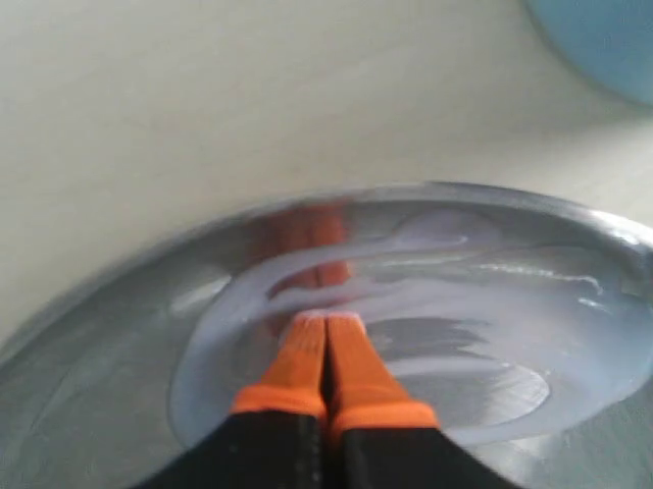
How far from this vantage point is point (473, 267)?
0.121m

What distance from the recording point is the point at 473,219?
117mm

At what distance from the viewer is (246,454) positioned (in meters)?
0.064

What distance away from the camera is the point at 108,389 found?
0.398 ft

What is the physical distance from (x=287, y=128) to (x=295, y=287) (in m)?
0.038

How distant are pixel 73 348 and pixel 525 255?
4.29 inches

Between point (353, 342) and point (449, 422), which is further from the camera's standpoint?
point (449, 422)

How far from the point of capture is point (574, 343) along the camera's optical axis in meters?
0.126

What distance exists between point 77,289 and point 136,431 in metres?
0.038

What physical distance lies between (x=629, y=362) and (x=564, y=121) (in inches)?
2.48

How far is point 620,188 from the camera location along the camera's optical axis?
0.123 m

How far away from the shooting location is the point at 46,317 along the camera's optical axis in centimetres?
11.7

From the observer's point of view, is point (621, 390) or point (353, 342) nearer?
point (353, 342)

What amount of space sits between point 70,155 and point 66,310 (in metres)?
0.036

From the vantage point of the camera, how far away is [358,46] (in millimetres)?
117

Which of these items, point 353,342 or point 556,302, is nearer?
point 353,342

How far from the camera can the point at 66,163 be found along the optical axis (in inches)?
4.60

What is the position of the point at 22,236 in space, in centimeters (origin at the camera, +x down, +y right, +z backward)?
(0.4, -7.1, -11.9)

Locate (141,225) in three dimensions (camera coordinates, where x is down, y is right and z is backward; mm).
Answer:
(1, -43, -119)

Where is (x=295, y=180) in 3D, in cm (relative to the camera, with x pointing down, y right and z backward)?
(-1.0, -0.7, -11.9)

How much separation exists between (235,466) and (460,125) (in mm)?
89
